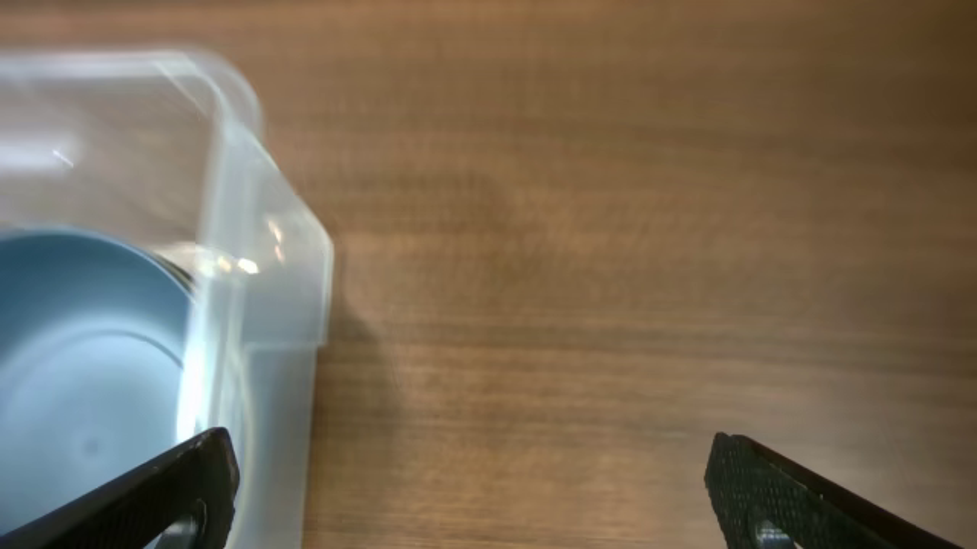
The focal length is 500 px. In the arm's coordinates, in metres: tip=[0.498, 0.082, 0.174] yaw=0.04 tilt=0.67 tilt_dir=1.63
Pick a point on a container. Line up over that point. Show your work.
Container: pixel (138, 165)
Where the gripper would land: (492, 417)
Offset right in the picture ~ -0.157 m
Offset up in the picture ~ 0.109 m
Picture right, in the arm's axes = (cos(yaw), sin(yaw)) = (cos(0.04), sin(0.04)) = (0.999, 0.040)
Picture up, in the arm's axes = (-sin(yaw), cos(yaw)) = (-0.040, 0.999)
Move = offset right * picture right + offset up * picture up = -0.157 * (0.999, 0.040) + 0.109 * (-0.040, 0.999) = (-0.161, 0.103) m
Target = tip + move = (0.498, 0.082) + (-0.161, 0.103) = (0.337, 0.185) m
Distance to move = sqrt((-0.161)**2 + 0.103**2) = 0.191 m
Lined up before moving (within 0.02 m)? 0.191 >= 0.02, so no
